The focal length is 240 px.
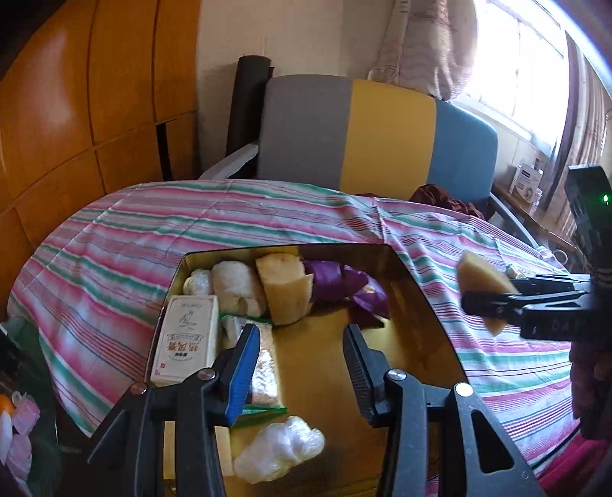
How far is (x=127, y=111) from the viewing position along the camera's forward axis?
596mm

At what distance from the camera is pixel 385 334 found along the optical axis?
10.06 inches

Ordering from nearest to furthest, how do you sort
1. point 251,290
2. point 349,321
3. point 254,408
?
point 254,408
point 251,290
point 349,321

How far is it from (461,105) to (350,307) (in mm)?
1374

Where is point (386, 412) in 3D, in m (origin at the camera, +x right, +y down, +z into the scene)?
(0.028, 0.047, 0.061)

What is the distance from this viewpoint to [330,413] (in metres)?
0.188

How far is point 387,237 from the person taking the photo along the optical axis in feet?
1.289

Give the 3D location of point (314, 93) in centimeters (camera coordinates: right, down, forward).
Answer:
(5.8, -72.4, 79.2)

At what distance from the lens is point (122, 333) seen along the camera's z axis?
0.735 feet

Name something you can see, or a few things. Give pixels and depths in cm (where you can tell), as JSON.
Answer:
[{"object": "white carton", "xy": [187, 340], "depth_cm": 18.0}, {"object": "clear plastic bag", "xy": [279, 453]}]

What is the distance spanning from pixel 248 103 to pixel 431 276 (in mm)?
1061

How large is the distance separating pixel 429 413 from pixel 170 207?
55.4 cm

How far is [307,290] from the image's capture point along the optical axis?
0.248 meters

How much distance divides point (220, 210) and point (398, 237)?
356 mm

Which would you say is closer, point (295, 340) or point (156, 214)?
point (295, 340)

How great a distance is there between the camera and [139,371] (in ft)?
0.631

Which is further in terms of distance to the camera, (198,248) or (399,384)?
(198,248)

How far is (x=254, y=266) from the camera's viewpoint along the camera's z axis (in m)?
0.291
